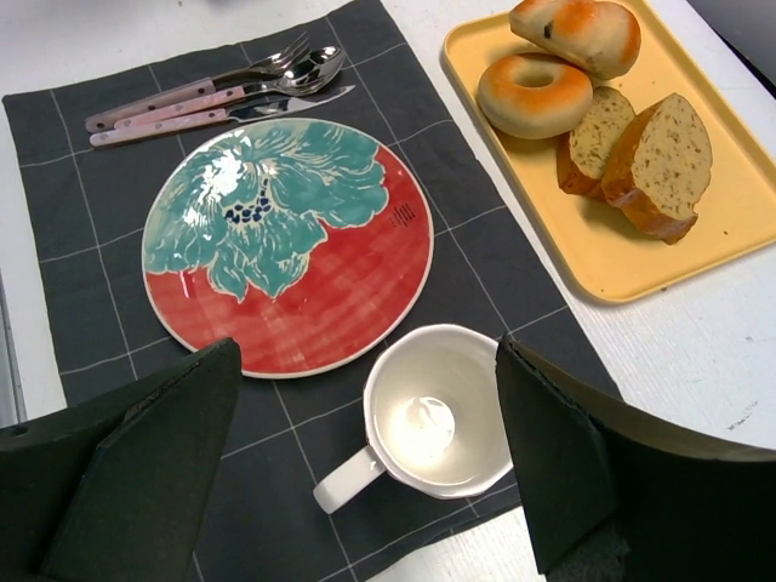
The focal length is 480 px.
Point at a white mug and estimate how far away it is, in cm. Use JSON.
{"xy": [432, 411], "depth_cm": 32.4}
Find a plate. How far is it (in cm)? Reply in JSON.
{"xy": [289, 230], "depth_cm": 37.7}
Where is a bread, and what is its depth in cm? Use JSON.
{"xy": [656, 181], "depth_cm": 36.0}
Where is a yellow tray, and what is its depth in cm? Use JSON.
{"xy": [615, 263], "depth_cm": 38.5}
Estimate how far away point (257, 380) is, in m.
0.340
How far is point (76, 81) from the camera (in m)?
0.434
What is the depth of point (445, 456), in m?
0.309
